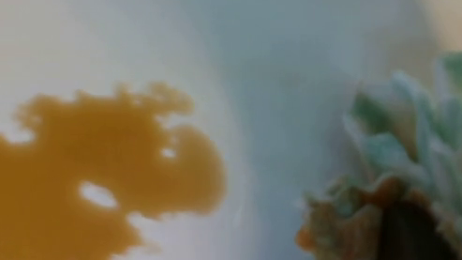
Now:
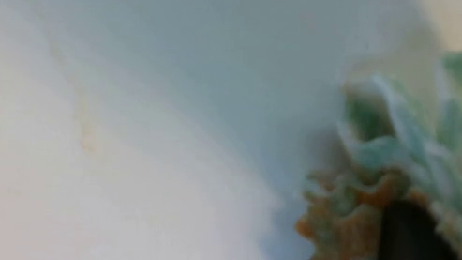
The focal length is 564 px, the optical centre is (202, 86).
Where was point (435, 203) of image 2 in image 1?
moved
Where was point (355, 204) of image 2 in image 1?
moved
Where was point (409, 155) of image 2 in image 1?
moved
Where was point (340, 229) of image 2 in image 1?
moved
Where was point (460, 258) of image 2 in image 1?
on the gripper
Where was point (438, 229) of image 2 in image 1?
on the gripper
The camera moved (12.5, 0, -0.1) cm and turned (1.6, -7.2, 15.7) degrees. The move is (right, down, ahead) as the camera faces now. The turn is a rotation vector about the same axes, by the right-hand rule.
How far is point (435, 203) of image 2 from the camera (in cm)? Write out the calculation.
Same point in image 1: it moved, so can't triangulate
Depth ≈ 11.8 cm
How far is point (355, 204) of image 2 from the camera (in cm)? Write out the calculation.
Same point in image 1: it moved, so can't triangulate
Depth ≈ 13.1 cm
